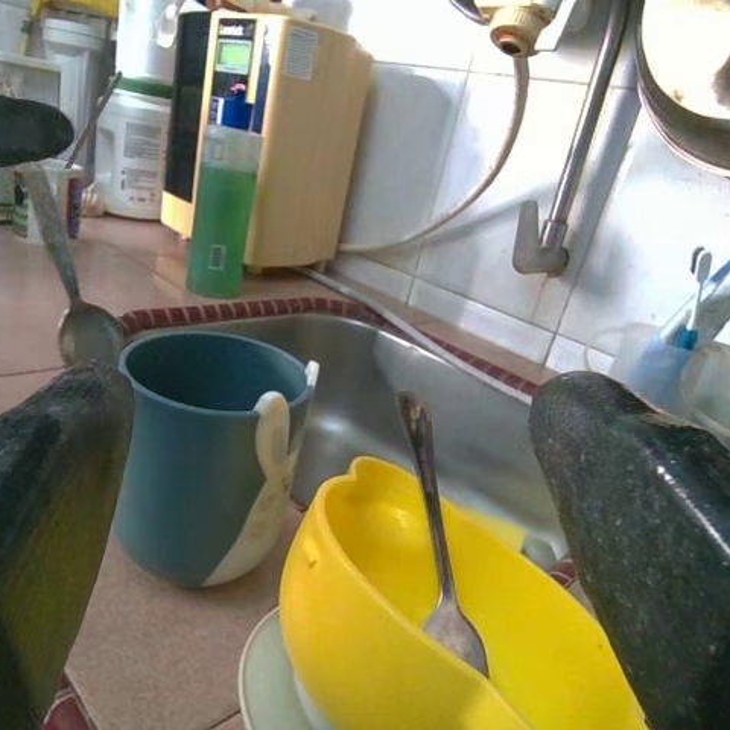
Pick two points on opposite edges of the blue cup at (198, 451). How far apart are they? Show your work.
Physical span ≈ 11.5 cm
Edge pixels: (170, 579), (225, 335)
Span in the image = sqrt((225 - 170)^2 + (579 - 335)^2) = 250 px
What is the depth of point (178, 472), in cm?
23.7
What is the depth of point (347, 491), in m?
0.23
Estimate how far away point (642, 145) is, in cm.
57.2
